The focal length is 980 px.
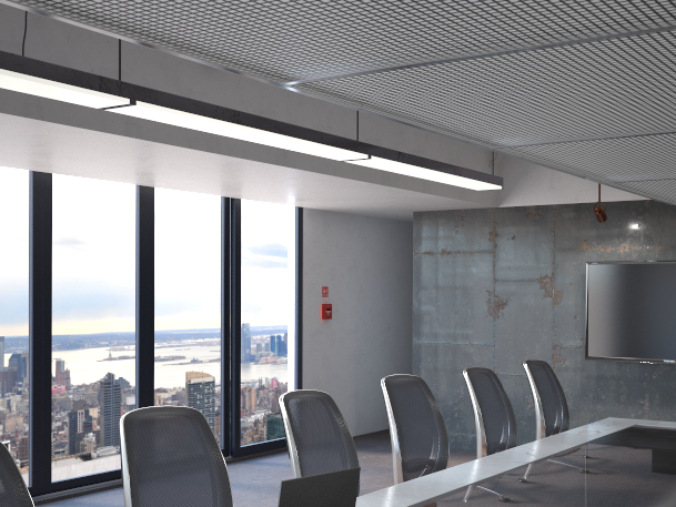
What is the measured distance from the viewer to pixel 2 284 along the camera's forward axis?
7.38 metres

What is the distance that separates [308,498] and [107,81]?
6.83ft

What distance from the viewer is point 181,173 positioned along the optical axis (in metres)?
7.51

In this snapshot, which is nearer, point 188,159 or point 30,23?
point 30,23

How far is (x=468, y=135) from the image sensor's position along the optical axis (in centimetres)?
435

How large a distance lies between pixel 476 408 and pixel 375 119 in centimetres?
312

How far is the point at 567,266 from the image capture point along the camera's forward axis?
978cm

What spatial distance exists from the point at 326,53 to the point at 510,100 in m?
0.93

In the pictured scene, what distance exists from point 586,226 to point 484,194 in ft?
3.45

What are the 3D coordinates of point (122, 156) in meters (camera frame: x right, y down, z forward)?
(-1.44, -0.64, 6.63)

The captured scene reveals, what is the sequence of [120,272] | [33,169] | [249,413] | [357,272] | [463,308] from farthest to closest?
1. [357,272]
2. [463,308]
3. [249,413]
4. [120,272]
5. [33,169]

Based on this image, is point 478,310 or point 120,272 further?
point 478,310

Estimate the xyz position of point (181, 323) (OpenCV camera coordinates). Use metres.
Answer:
(-1.44, 0.64, 9.01)

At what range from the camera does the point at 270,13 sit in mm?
2497

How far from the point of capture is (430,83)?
3.30m

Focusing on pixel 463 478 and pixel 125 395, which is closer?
pixel 463 478

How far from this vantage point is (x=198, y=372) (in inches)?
362

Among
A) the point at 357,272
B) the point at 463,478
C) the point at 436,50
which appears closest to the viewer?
the point at 436,50

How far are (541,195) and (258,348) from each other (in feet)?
10.6

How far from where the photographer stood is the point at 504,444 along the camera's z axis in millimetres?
6103

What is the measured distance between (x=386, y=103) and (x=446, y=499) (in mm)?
1690

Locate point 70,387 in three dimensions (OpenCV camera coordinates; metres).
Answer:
(-2.16, 1.08, 7.89)

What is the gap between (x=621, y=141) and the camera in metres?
4.49
